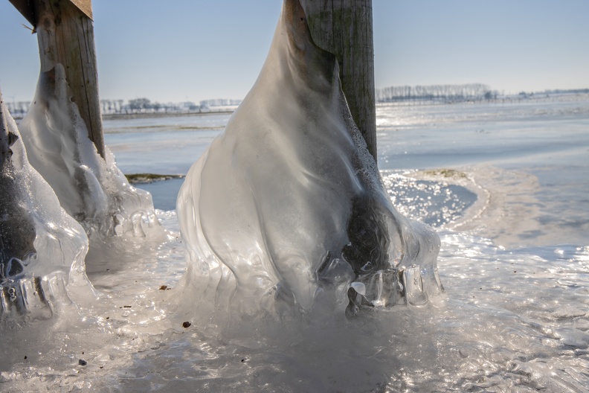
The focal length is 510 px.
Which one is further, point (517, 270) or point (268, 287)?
point (517, 270)

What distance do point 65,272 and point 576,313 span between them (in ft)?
10.9

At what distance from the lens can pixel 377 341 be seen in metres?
2.84

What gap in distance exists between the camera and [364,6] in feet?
10.0

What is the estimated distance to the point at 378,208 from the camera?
310 cm

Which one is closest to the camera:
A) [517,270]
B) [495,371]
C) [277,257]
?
[495,371]

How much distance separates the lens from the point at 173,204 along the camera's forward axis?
8773mm

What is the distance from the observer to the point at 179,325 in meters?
3.17

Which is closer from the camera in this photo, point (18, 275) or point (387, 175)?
point (18, 275)

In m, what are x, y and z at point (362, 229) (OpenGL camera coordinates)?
(0.41, -0.20, -3.05)

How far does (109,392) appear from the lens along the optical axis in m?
2.39

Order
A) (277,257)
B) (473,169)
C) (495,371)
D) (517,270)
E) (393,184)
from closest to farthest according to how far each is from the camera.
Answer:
1. (495,371)
2. (277,257)
3. (517,270)
4. (393,184)
5. (473,169)

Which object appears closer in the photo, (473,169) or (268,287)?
(268,287)

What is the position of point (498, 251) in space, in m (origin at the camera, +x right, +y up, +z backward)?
(2.05, -0.56, -5.10)

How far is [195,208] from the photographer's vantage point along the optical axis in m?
3.44

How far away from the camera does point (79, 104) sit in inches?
209

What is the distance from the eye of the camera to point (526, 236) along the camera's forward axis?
6.29 meters

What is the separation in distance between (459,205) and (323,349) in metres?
6.19

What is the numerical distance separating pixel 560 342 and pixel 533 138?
18.8 meters

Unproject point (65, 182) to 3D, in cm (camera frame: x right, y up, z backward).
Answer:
(-229, 14, -509)

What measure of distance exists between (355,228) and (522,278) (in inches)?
74.9

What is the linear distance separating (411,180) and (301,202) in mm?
8158

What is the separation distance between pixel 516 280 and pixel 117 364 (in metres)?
3.05
